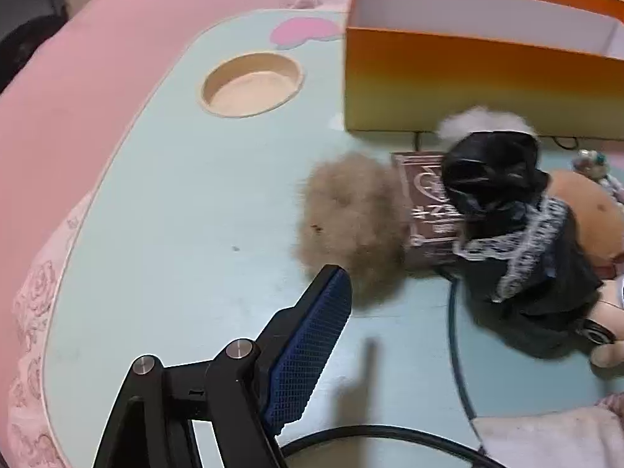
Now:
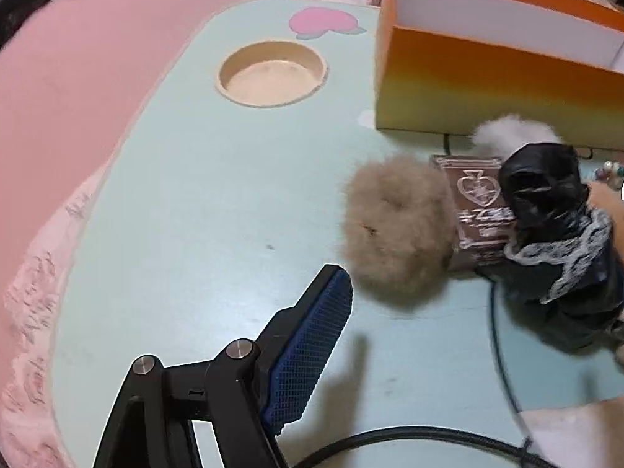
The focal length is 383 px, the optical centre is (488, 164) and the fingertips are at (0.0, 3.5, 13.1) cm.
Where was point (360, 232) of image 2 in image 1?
[309, 231]
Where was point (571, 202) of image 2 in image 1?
[521, 192]
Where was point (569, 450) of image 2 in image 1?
[526, 460]
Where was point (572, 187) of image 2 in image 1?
[521, 176]
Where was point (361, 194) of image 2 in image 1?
[315, 194]
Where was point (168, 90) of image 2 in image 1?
[156, 108]
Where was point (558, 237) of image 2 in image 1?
[504, 230]
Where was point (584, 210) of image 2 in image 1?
[539, 201]
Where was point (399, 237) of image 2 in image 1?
[342, 234]
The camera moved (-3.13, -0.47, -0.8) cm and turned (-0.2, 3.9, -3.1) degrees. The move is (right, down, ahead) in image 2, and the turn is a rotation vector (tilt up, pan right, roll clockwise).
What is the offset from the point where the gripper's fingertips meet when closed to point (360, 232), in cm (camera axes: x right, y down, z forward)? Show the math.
Same point in image 1: (309, 231)
Lens distortion: too large to triangulate
Depth ≈ 14.0 cm
Right of the camera ≈ -4.9 cm
Down from the camera ≈ 2.6 cm
Offset = (right, down, depth) - fingertips = (-4.9, 2.6, 14.0) - (0.0, 3.5, 13.1) = (-4.9, -0.9, 0.9) cm
Between the fingers? maybe
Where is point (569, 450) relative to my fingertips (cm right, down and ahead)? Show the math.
Same point in image 1: (526, 460)
Lens distortion: too large to triangulate
Depth ≈ 12.1 cm
Right of the camera ≈ 3.3 cm
Down from the camera ≈ 11.6 cm
Offset = (right, down, depth) - fingertips = (3.3, 11.6, 12.1) - (0.0, 3.5, 13.1) = (3.3, 8.1, -1.0) cm
Between the fingers? no
